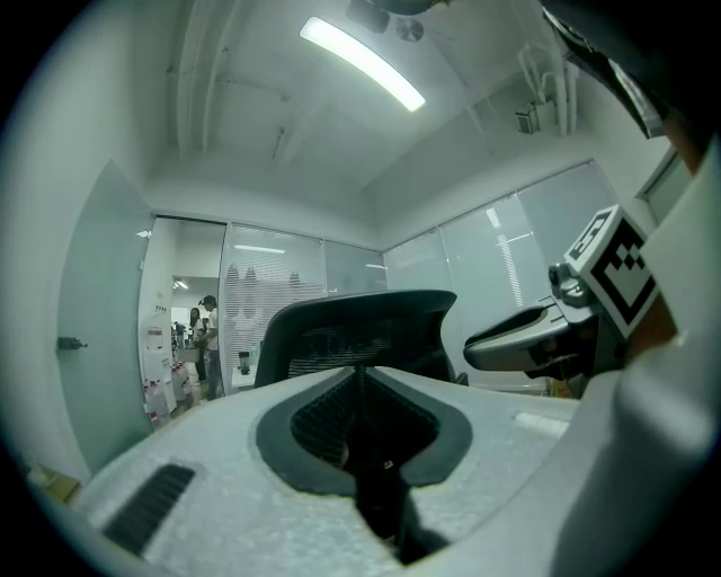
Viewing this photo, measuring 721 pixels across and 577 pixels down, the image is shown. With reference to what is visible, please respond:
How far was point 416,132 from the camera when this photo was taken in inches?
81.56

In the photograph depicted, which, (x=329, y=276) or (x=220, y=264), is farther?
(x=329, y=276)

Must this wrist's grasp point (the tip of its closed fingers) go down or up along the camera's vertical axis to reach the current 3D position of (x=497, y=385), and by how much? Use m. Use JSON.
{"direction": "down", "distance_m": 1.218}

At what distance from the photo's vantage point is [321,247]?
2.359 metres

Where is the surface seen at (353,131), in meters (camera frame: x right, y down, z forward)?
(-0.117, -2.286, 1.981)

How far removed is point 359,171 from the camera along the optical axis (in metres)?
2.826

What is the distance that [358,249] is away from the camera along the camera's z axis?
2.779 m

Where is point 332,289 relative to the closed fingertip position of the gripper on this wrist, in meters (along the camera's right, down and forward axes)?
(-0.404, -0.026, 2.253)

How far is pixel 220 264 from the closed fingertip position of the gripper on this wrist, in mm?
2116

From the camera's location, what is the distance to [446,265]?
2.269 m

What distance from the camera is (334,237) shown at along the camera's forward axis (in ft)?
8.244

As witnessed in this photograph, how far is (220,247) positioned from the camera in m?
1.571

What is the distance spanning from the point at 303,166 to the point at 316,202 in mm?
694

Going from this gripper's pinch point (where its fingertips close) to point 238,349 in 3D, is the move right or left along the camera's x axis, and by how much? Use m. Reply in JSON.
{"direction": "left", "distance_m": 1.312}

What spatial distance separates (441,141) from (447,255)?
1908 mm

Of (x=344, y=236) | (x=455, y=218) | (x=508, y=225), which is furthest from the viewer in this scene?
(x=344, y=236)

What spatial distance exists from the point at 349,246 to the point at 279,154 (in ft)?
5.817

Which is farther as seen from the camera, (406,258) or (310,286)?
(406,258)

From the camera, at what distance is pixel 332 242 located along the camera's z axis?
2.481m

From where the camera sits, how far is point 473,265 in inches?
78.37

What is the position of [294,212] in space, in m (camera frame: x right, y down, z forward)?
(-0.919, -1.035, 2.159)

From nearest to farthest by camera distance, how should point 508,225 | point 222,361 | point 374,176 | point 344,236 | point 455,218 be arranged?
point 222,361 → point 508,225 → point 455,218 → point 344,236 → point 374,176

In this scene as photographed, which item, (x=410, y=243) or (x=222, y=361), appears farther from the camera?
(x=410, y=243)

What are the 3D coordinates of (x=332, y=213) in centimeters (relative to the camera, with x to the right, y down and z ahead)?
(-45.0, -117.3, 256.7)

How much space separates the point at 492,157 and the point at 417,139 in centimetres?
123.5

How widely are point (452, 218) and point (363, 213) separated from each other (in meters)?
1.558

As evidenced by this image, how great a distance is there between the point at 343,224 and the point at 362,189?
3.440 feet
